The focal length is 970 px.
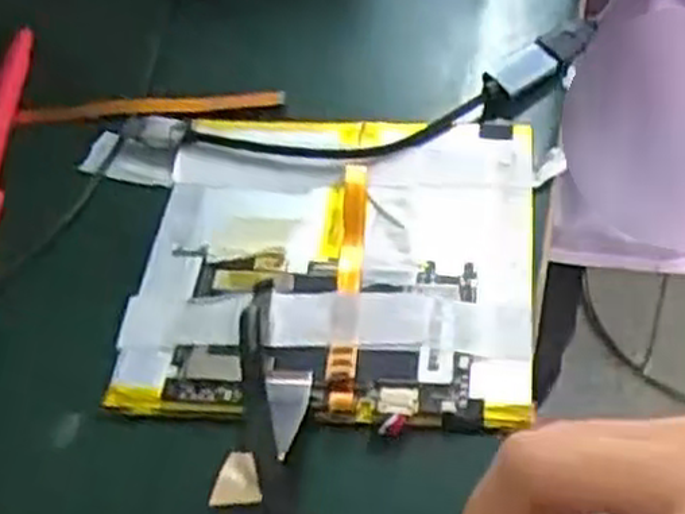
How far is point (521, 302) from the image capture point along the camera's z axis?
310 millimetres

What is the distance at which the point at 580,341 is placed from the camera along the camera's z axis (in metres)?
1.15

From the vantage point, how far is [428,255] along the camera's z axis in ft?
1.06

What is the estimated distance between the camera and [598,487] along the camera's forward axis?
209 millimetres

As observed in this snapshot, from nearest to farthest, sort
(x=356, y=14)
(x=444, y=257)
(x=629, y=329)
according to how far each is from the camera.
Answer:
1. (x=444, y=257)
2. (x=356, y=14)
3. (x=629, y=329)

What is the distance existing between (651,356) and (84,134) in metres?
0.93

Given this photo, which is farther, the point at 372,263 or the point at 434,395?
the point at 372,263

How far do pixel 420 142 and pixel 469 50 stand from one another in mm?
64

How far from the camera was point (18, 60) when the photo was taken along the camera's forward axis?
0.41m

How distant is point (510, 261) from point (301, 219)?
0.243 ft

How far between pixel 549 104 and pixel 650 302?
0.83m

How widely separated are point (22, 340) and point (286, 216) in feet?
0.30

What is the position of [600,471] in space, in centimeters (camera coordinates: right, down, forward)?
(5.7, 4.8, 21.0)

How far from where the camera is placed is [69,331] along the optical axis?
32.4 cm

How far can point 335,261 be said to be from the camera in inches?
12.83

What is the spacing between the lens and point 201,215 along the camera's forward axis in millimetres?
346

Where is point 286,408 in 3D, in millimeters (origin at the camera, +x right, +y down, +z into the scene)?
(-16, 44, 286)

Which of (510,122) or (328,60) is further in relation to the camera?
(328,60)

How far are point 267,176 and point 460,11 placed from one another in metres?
0.12

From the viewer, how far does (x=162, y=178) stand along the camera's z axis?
36.2 centimetres

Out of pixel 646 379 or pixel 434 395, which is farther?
pixel 646 379

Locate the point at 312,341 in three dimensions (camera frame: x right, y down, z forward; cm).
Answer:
(-0.9, 2.6, 30.5)

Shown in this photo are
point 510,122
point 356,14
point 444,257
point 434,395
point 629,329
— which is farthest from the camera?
point 629,329
